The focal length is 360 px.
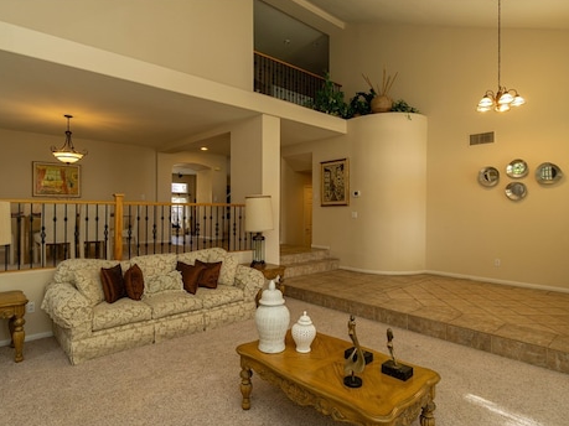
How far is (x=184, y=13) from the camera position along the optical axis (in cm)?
505

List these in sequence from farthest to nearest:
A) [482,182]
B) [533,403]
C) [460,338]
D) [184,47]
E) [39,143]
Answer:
[39,143] > [482,182] > [184,47] > [460,338] > [533,403]

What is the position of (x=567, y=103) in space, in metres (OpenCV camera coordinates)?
(4.12, -1.60, 5.09)

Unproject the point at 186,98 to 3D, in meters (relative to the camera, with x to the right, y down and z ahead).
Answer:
(-1.38, -1.63, 5.08)

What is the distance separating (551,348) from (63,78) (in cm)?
593

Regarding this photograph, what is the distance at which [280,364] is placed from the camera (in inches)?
89.1

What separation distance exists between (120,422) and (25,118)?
20.3ft

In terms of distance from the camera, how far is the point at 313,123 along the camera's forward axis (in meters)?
6.57

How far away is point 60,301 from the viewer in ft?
10.8

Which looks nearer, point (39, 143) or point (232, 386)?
point (232, 386)

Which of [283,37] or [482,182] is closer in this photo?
[482,182]

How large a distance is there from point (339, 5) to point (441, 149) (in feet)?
11.7

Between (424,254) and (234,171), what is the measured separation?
155 inches

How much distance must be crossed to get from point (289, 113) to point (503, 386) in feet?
16.0

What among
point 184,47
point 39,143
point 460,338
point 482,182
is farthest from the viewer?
point 39,143

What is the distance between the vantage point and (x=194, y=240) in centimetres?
996

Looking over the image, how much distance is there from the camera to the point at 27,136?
7.62m

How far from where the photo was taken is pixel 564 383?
2.86m

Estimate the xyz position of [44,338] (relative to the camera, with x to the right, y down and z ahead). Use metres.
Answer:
(-2.63, 1.38, 3.95)

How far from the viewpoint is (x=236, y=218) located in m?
6.23

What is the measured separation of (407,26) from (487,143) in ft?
9.52

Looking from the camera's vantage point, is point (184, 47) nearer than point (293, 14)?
Yes

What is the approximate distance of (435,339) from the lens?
3.83 m
